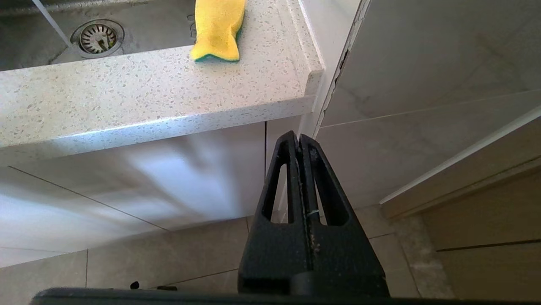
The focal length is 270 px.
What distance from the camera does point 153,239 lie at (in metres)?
1.132

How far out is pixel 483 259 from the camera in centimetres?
87.4

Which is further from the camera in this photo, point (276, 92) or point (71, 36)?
point (71, 36)

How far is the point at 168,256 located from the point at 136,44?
0.850 meters

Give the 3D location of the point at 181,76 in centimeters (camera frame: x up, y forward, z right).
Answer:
(8.8, 30.5, -9.9)

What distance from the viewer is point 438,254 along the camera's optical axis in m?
1.101

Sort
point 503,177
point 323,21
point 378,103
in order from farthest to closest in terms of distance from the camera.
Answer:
1. point 503,177
2. point 378,103
3. point 323,21

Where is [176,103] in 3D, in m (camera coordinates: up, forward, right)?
(0.056, 0.293, -0.101)

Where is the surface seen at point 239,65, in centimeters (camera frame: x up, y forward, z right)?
(10.2, 31.2, -3.5)

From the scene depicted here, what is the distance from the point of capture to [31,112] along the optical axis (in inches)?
11.25

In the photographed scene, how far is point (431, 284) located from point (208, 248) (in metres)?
0.928

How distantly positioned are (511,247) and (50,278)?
5.315ft

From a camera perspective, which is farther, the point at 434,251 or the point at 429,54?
the point at 434,251

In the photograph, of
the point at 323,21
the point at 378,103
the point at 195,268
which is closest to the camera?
the point at 323,21

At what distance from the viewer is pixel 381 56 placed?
23.1 cm

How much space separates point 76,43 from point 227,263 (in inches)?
35.46

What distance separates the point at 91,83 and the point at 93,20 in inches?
18.05

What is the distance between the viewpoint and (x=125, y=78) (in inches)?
11.97

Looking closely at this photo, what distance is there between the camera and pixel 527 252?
0.712m

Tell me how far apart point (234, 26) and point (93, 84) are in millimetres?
172

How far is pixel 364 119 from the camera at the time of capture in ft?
1.130

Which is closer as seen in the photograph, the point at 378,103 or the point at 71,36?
the point at 378,103

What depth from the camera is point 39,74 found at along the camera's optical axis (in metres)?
0.305
